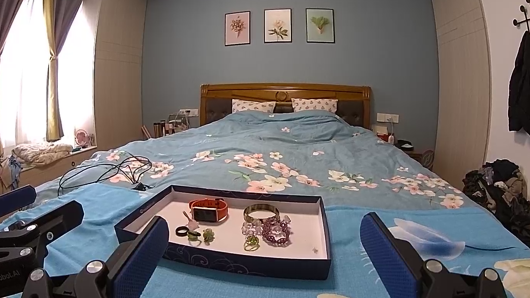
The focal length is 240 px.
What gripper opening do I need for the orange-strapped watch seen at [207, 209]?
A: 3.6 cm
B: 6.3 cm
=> B
